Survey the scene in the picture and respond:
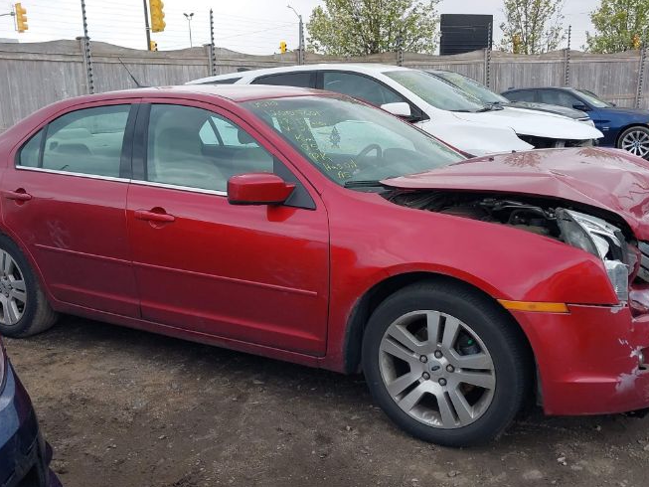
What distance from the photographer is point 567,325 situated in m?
2.57

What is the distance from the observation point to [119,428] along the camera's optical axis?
3175 mm

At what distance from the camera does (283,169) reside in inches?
125

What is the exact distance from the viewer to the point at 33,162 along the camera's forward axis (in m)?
4.04

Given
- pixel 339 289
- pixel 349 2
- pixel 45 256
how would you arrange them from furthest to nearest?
pixel 349 2
pixel 45 256
pixel 339 289

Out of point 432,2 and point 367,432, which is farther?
point 432,2

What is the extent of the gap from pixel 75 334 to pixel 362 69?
4.59m

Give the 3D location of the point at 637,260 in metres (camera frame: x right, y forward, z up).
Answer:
(1.34, 2.83, -0.07)

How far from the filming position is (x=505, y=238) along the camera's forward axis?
2.68 meters

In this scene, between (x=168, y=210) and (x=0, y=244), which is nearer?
(x=168, y=210)

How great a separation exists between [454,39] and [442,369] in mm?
22977

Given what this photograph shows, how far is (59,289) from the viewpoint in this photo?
156 inches

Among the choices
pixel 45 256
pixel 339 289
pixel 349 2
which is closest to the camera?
pixel 339 289

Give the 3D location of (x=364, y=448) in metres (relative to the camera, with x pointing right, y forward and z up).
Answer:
(0.17, 2.92, -0.90)

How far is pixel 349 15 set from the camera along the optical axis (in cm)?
2528

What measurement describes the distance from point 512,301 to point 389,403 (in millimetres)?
766

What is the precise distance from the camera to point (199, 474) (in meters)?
2.77

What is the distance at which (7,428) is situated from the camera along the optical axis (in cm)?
180

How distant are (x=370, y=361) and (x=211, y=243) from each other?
0.97 metres

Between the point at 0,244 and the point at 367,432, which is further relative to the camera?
the point at 0,244

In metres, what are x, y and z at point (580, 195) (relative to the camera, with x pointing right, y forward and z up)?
(1.09, 2.83, 0.21)

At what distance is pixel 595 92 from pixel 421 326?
18.3 m

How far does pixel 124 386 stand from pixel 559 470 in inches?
88.2
